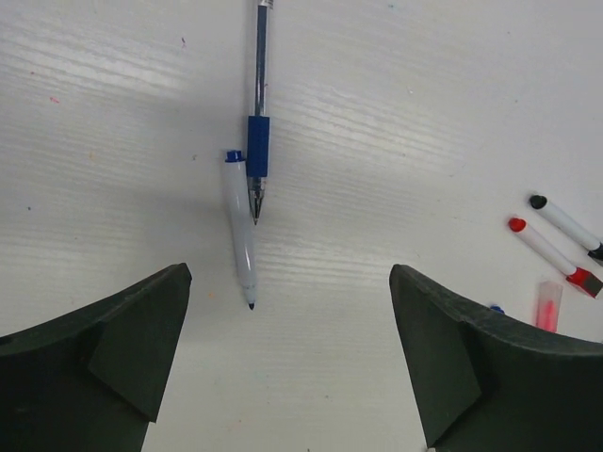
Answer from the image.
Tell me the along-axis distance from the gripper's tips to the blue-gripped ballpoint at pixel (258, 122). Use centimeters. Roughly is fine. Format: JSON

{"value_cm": 7}

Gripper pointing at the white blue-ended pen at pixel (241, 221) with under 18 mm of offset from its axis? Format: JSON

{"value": false}

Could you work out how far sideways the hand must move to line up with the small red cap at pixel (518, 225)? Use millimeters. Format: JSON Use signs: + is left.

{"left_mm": -145}

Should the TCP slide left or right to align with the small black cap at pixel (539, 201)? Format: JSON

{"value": "right"}

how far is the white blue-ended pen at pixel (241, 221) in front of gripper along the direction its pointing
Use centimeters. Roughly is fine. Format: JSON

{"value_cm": 4}

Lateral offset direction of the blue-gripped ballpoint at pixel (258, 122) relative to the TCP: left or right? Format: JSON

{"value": "left"}

